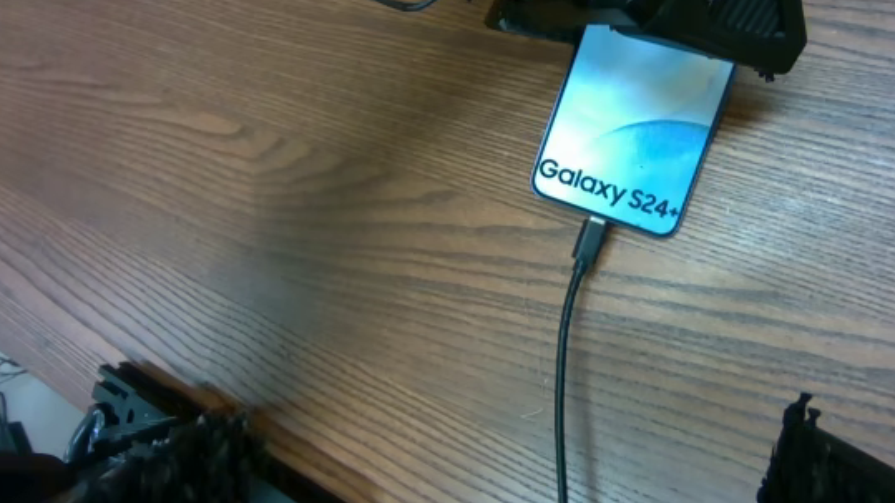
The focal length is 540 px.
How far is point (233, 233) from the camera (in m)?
0.385
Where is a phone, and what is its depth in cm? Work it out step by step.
Pixel: (643, 93)
Edge pixels: (557, 101), (703, 154)
Apparent size = √((703 - 557)² + (154 - 101)²) = 155 px
Actual size ≈ 7.5 cm
Distance = focal length × actual size / apparent size = 540 × 7.5 / 155 = 26.1 cm
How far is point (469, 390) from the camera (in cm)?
30.6
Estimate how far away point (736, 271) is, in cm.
25.4
